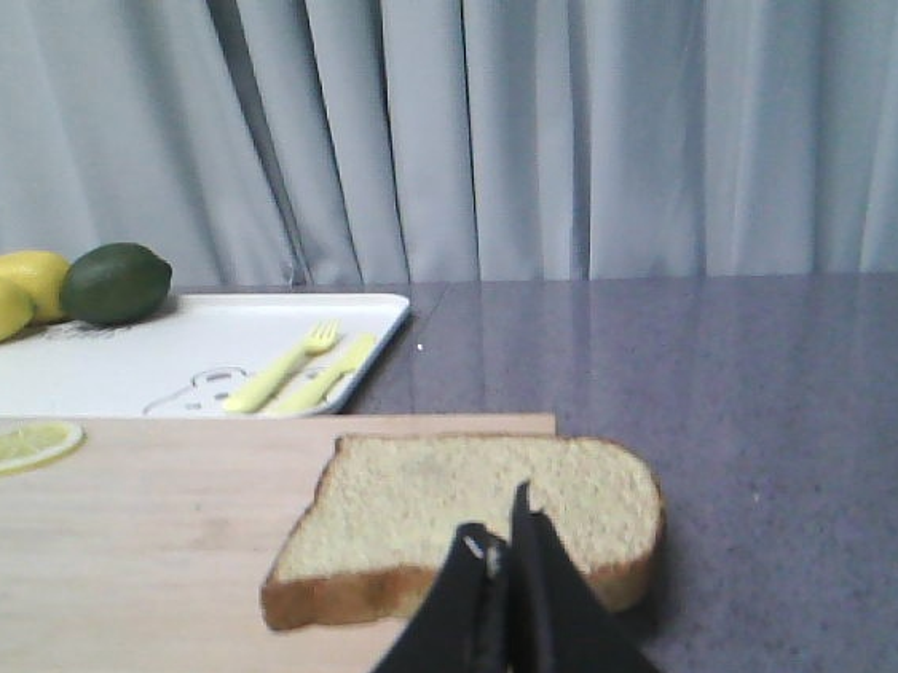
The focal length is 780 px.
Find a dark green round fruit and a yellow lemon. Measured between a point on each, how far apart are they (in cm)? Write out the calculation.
Dark green round fruit: pixel (118, 283), depth ≈ 65.0 cm
Yellow lemon: pixel (8, 303), depth ≈ 63.1 cm
Difference in the image plane ≈ 8.0 cm
Depth difference = 65.0 - 63.1 = 1.9 cm
Total distance = √(difference in the image plane² + depth difference²) = √(8.0² + 1.9²) = 8.2 cm
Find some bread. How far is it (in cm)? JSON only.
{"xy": [359, 558], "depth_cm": 28.0}
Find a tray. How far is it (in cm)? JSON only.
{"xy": [171, 366], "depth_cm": 57.6}
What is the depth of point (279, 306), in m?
0.70
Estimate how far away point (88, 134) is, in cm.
76.8
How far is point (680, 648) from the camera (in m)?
0.28
